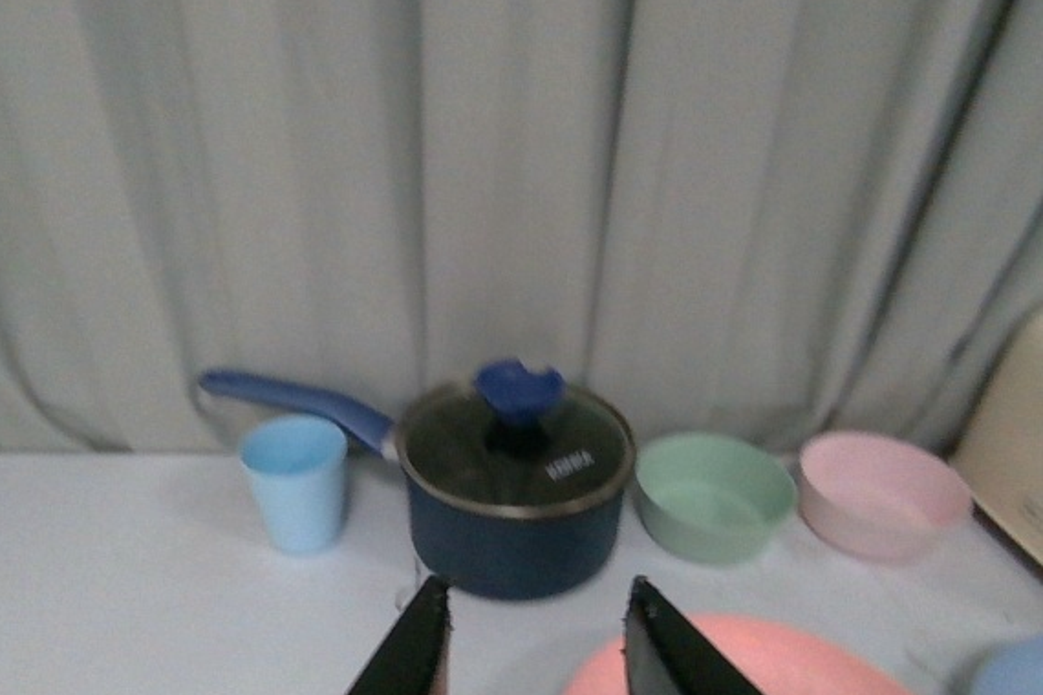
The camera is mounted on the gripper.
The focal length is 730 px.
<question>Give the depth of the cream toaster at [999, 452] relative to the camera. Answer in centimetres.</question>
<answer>56.4</answer>
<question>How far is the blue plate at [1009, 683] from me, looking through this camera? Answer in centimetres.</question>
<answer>43.5</answer>
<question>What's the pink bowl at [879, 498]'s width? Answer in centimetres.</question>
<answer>12.1</answer>
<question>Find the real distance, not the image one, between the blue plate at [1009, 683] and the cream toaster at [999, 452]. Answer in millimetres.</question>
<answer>207</answer>
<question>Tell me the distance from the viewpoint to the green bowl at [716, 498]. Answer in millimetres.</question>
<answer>597</answer>
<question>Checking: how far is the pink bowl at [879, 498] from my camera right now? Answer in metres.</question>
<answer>0.599</answer>
